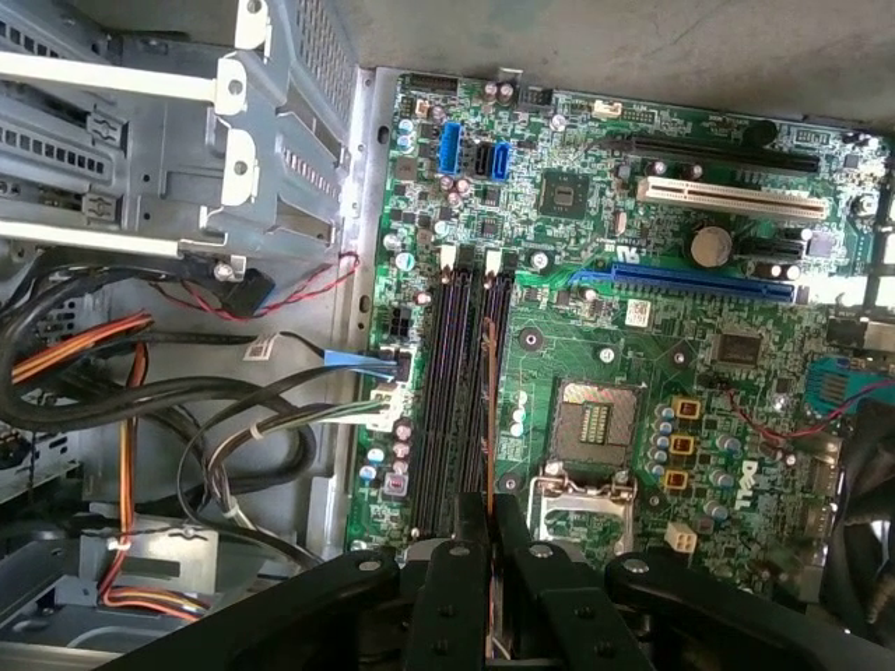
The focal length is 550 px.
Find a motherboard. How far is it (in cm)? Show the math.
Location: (648, 262)
Endpoints: (373, 306), (852, 364)
Span in the image = sqrt((852 - 373)^2 + (364 - 306)^2) = 482 px
Physical span: about 23.2 cm
Depth = focal length * physical span / span in the image = 550 * 23.2 / 482 = 26.5 cm
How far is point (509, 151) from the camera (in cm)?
26.2
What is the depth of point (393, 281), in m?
0.274
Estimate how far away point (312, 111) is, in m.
0.199
